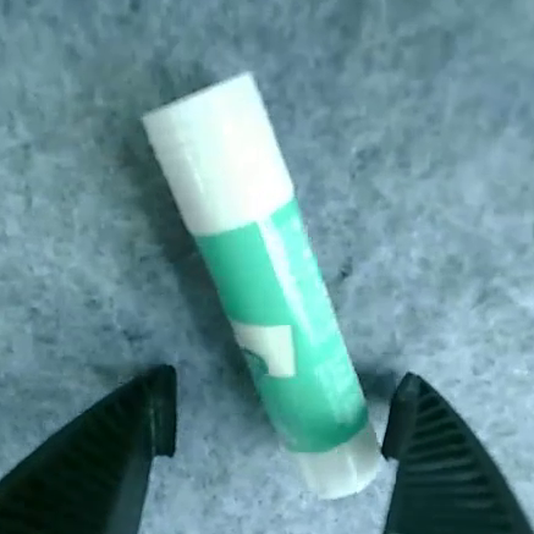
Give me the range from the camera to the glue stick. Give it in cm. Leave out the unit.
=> 9.6
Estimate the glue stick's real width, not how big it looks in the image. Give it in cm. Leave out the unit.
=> 1.9
